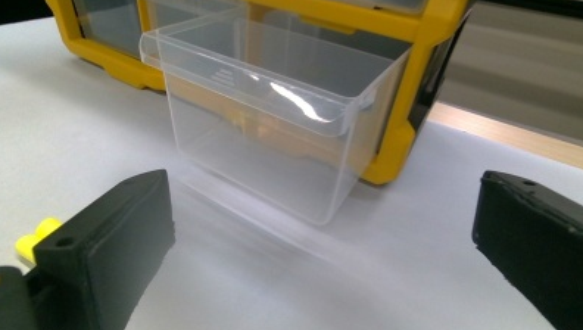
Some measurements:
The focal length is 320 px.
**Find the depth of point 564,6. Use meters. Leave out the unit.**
1.025

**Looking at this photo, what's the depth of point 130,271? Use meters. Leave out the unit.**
0.070

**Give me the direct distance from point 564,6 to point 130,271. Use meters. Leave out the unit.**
1.438

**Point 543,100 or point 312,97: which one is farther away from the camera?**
point 543,100

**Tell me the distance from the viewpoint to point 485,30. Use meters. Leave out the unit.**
1.182

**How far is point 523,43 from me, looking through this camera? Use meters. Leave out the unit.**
1.151

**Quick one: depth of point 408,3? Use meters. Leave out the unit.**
0.173

